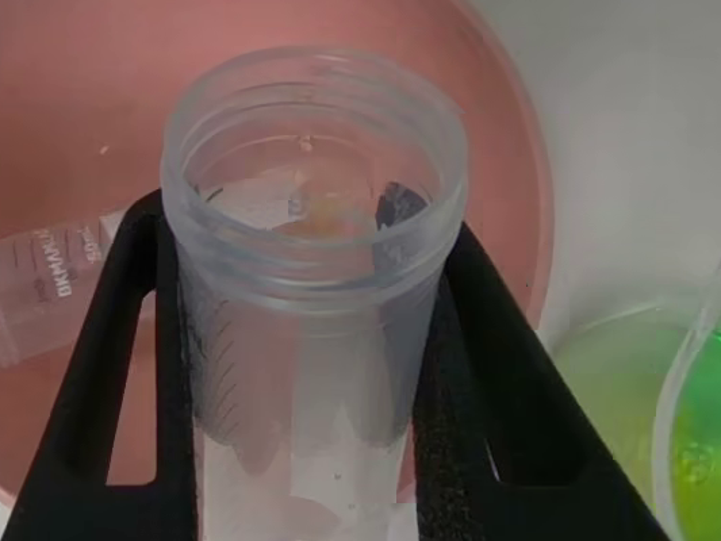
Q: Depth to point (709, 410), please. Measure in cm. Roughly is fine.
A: About 26 cm
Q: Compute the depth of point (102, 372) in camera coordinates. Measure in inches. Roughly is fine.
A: About 4 in
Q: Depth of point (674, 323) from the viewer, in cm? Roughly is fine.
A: About 27 cm
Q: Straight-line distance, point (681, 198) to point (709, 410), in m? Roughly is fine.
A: About 0.06 m
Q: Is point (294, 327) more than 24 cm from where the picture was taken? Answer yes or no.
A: No
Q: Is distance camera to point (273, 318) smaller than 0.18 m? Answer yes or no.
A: Yes
